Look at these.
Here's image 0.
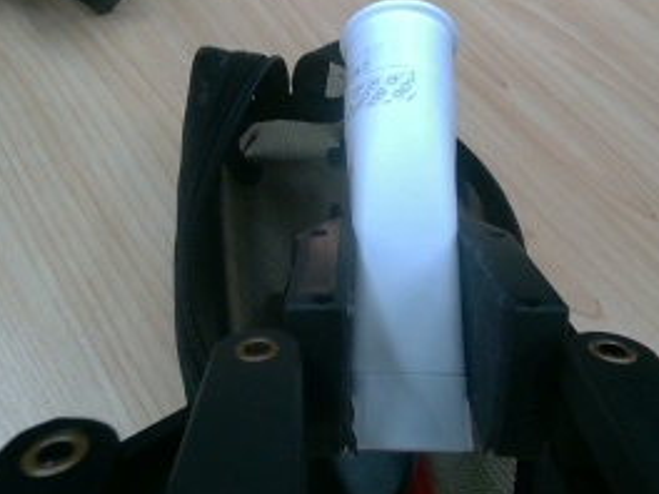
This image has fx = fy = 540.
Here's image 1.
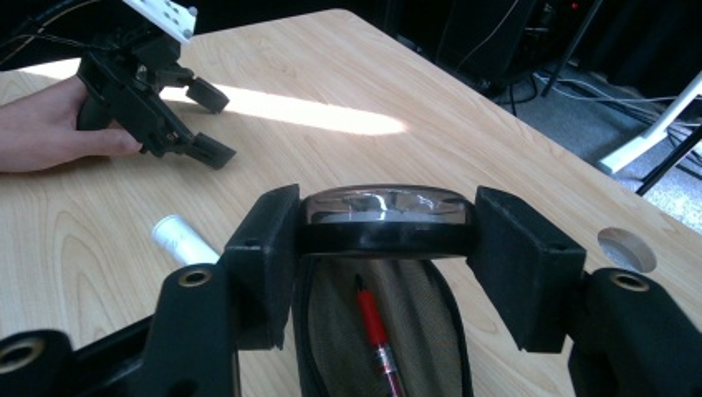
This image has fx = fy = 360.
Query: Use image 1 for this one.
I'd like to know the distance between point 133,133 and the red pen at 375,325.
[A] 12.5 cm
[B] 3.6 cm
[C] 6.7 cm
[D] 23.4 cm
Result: D
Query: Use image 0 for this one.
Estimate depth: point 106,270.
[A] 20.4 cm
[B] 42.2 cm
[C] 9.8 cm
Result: A
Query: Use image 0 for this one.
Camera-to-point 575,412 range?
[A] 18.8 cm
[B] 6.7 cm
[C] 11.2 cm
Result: B
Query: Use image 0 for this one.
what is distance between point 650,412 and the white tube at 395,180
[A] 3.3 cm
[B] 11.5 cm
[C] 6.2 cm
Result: C
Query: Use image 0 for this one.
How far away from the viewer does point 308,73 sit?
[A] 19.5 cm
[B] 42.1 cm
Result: A
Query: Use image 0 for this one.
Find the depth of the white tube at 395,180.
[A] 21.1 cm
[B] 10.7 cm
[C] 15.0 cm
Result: B
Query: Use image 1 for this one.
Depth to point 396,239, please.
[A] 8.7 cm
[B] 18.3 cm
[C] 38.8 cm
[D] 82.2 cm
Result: A
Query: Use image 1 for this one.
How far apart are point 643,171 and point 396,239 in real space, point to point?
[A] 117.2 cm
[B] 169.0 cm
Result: B
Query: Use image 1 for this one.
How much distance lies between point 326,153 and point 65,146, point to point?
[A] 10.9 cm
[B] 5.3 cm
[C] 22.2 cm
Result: C
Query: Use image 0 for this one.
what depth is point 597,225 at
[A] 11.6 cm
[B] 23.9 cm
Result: B
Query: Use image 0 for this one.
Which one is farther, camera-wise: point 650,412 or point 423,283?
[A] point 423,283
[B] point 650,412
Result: A
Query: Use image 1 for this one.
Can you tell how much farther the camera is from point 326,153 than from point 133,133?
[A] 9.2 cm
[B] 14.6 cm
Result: A
